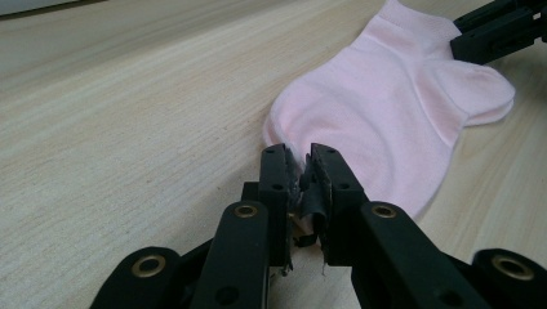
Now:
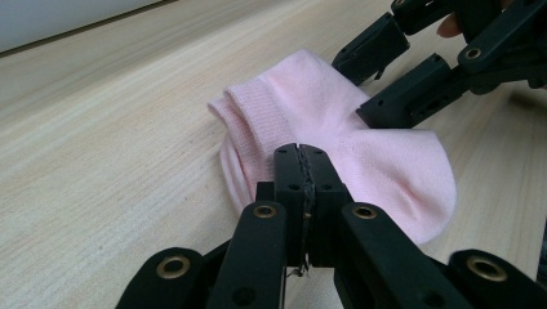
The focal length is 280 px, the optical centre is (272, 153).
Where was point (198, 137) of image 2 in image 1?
[232, 123]
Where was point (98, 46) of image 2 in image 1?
[130, 17]
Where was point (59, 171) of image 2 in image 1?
[86, 145]
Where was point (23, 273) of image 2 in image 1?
[45, 252]
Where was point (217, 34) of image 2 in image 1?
[253, 18]
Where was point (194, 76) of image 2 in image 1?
[229, 59]
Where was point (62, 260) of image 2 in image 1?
[86, 242]
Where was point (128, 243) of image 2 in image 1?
[157, 230]
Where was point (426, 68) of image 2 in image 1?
moved
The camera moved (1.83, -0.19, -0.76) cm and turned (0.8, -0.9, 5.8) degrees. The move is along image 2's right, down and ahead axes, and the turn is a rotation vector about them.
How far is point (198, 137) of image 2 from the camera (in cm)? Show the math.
In image 1: (232, 123)
Lens distortion: small
Corrected for the turn = (232, 123) rotated by (-0.8, 0.9, -5.8) degrees = (234, 131)
Disparity in x = 234 − 198 = 36 px
Pixels from centre = 234 − 272 = -38 px
Depth = (focal length × move right − pixels from centre × move ahead) / disparity = (280 × 1.83 − (-38) × (-0.76)) / 36 = (512.4 − 28.88) / 36 = 483.52 / 36 = 13.4 cm
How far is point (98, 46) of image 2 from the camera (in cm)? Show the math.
In image 1: (130, 17)
Lens distortion: small
Corrected for the turn = (130, 17) rotated by (-0.8, 0.9, -5.8) degrees = (124, 37)
Disparity in x = 124 − 98 = 26 px
Pixels from centre = 124 − 272 = -148 px
Depth = (focal length × move right − pixels from centre × move ahead) / disparity = (280 × 1.83 − (-148) × (-0.76)) / 26 = (512.4 − 112.48) / 26 = 399.92 / 26 = 15.4 cm
